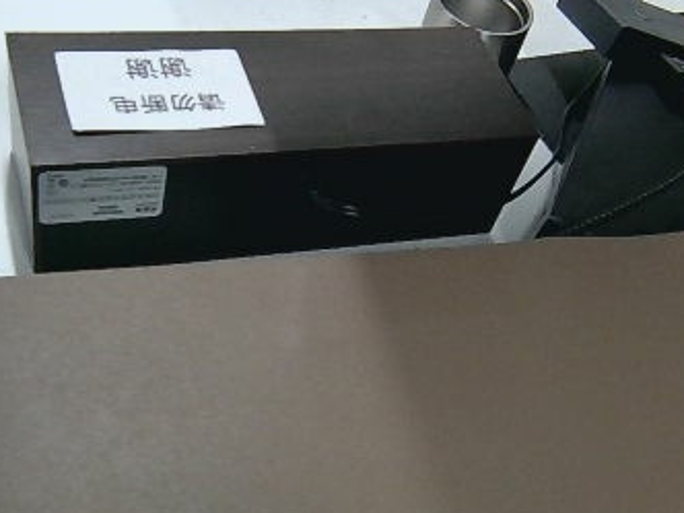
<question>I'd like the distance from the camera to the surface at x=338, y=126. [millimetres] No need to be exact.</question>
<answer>Somewhere near 409 millimeters.</answer>
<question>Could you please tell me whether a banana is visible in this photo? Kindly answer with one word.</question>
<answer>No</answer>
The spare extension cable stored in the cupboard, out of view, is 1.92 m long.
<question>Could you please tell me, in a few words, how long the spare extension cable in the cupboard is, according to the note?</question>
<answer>1.92 m long</answer>
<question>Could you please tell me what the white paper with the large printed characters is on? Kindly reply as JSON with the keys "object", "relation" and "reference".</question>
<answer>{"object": "white paper with large printed characters", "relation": "on", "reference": "dark box"}</answer>
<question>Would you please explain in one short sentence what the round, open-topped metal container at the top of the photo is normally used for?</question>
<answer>It is normally used for holding drinks or other contents.</answer>
